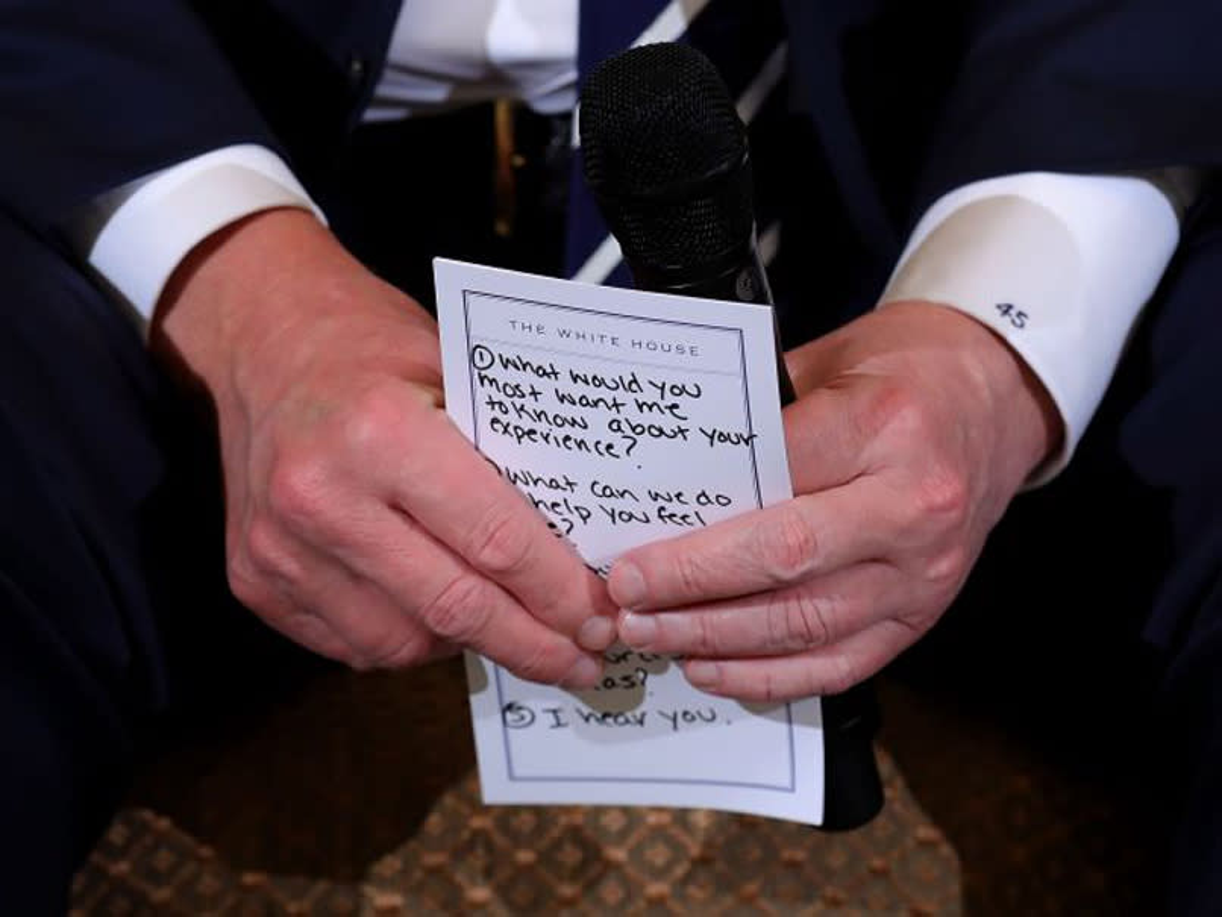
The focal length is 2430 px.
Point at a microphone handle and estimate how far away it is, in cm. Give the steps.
Pixel: (855, 701)
Endpoints: (719, 273), (864, 823)
Span in the image = √((864 − 719)² + (823 − 273)²) = 569 px
Real span ≈ 18.7 cm
Depth = focal length × real span ÷ span in the image = 2430 × 18.7 ÷ 569 = 79.9 cm
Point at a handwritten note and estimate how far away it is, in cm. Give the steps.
Pixel: (608, 491)
Endpoints: (585, 287), (676, 805)
Span in the image = √((676 − 585)² + (805 − 287)²) = 526 px
Real span ≈ 15.3 cm
Depth = focal length × real span ÷ span in the image = 2430 × 15.3 ÷ 526 = 70.7 cm
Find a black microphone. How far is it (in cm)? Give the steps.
Pixel: (705, 255)
Endpoints: (632, 49), (869, 819)
Span in the image = √((869 − 632)² + (819 − 49)²) = 806 px
Real span ≈ 21.5 cm
Depth = focal length × real span ÷ span in the image = 2430 × 21.5 ÷ 806 = 64.8 cm
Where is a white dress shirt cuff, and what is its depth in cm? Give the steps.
Pixel: (1046, 276)
Endpoints: (928, 212), (1134, 322)
Span in the image = √((1134 − 928)² + (322 − 212)²) = 234 px
Real span ≈ 8.0 cm
Depth = focal length × real span ÷ span in the image = 2430 × 8.0 ÷ 234 = 83.1 cm
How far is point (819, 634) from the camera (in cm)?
74.7
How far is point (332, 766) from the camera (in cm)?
98.2
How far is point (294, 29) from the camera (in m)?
0.908
